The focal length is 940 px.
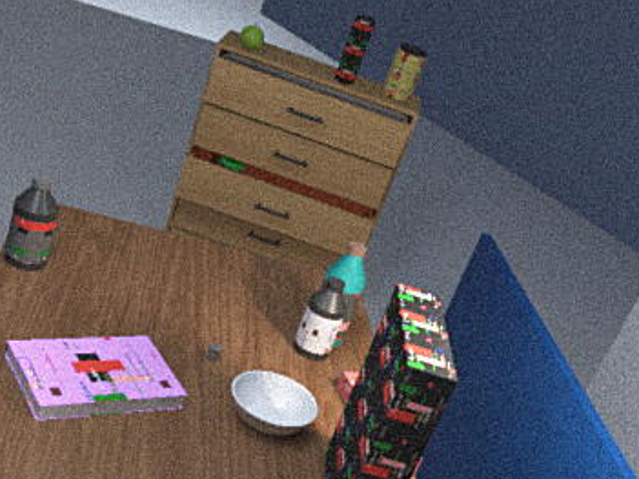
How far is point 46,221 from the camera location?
1478 millimetres

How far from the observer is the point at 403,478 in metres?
1.096

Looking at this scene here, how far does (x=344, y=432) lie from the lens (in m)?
1.246

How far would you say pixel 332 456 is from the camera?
1278mm

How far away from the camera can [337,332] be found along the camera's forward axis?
5.260ft

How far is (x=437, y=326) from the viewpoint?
3.770ft

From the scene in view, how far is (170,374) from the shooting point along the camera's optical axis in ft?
4.387

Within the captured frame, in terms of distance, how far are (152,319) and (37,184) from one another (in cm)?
27.6

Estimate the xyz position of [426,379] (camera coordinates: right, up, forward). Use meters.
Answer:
(0.118, -0.155, 1.042)

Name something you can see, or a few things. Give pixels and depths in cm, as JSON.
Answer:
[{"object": "bottle", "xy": [321, 321], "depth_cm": 152.2}, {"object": "bowl", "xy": [273, 403], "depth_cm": 138.9}, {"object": "book", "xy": [93, 376], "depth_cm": 127.2}]

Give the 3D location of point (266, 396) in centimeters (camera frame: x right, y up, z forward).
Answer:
(-7.9, -23.3, 139.1)

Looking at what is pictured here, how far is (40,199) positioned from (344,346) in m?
0.564

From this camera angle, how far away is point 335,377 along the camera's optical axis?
152.7 cm

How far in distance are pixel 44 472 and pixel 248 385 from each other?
1.177 ft
